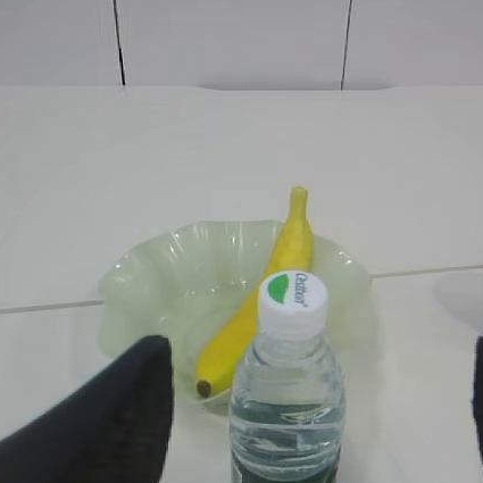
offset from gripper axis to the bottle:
2 cm to the left; 11 cm down
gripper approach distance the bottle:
11 cm
